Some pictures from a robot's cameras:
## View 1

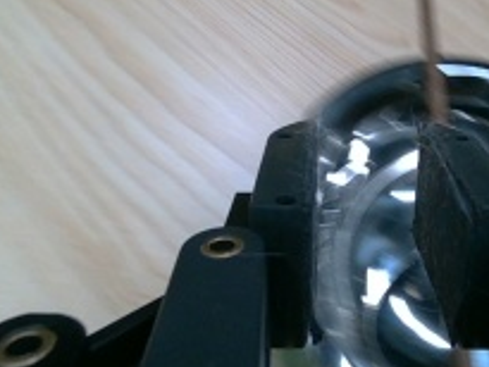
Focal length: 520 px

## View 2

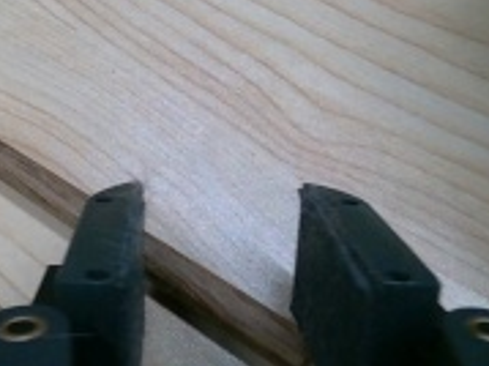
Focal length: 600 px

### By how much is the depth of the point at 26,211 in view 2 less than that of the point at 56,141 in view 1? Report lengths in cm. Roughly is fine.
10 centimeters

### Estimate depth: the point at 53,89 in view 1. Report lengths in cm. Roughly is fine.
22 centimeters

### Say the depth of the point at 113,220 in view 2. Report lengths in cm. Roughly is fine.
8 centimeters

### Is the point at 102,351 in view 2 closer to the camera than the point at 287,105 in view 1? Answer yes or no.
Yes

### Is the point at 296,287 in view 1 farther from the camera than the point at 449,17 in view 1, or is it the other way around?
The point at 449,17 in view 1

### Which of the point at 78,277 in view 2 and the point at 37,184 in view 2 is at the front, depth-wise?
The point at 78,277 in view 2

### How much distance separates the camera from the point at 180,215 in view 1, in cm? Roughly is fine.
20 centimeters

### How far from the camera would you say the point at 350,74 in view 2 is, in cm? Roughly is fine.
14 centimeters

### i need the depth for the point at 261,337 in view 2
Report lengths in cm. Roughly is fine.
11 centimeters

